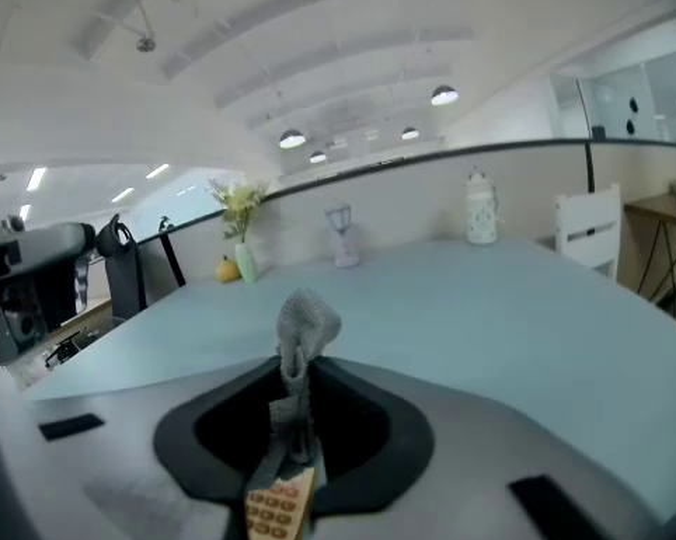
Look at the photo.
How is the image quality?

Brightly lit but slightly soft, with fisheye distortion.

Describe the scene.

A wide-angle view looks over a pale blue tabletop in a large indoor space with a white ceiling and hanging lamps. Along the back of the table are an orange round object, a green vase of yellow flowers, a pale hourglass-shaped object and a white lantern-like container. In the foreground, a grey cloth is at the gripper, with a tan piece bearing reddish-brown shapes below it.

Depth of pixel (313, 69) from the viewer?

~2.94 meters.

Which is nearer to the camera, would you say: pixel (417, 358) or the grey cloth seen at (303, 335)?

The grey cloth seen at (303, 335).

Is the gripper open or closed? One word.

Closed

